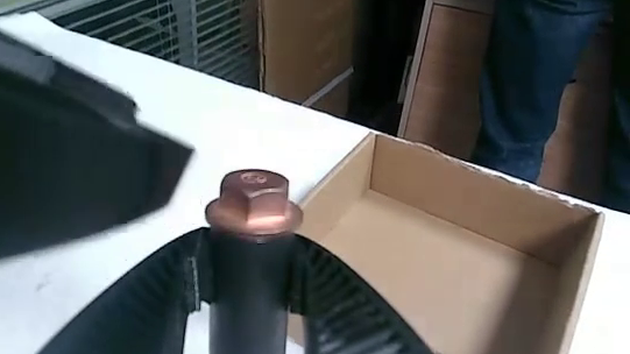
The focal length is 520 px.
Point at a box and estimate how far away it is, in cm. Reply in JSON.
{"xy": [482, 193], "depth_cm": 36.4}
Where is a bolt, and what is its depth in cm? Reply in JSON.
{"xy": [254, 209], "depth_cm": 11.6}
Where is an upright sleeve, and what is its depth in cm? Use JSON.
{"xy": [247, 337], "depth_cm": 12.9}
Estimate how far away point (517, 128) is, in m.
1.080
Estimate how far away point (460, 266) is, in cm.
35.5
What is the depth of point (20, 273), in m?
0.338
